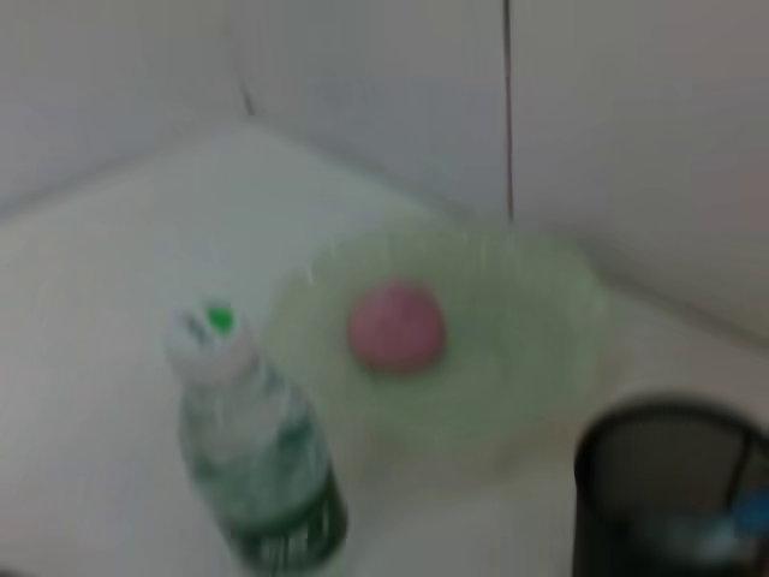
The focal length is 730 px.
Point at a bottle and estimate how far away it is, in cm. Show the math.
Location: (254, 480)
Edge pixels: (186, 464), (315, 416)
Span in the image = √((315 − 186)² + (464 − 416)²) = 138 px
Real span ≈ 5.7 cm
Depth = focal length × real span / span in the image = 730 × 5.7 / 138 = 30.2 cm
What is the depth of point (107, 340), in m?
0.56
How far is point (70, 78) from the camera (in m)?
0.70
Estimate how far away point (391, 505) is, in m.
0.41
